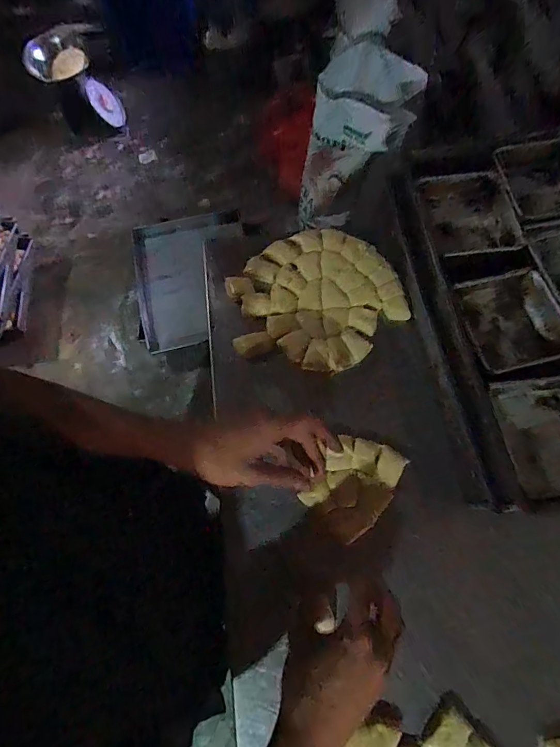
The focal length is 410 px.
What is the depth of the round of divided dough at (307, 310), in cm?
55.9
